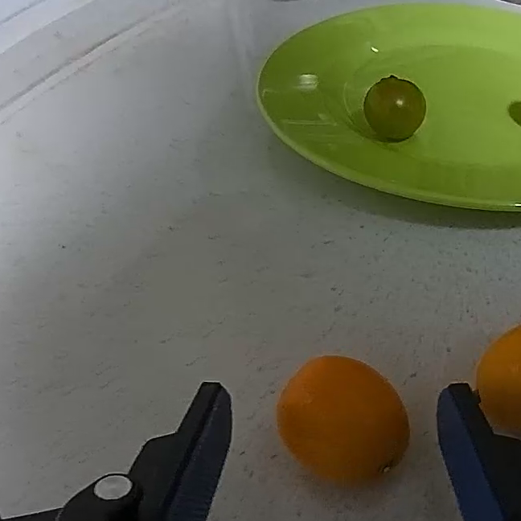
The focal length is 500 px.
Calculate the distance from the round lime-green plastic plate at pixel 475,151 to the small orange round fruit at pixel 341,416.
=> That's roughly 14.8 centimetres.
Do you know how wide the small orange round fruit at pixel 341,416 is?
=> 3.4 centimetres or so.
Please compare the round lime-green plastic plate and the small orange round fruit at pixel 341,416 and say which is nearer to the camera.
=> The small orange round fruit is in front.
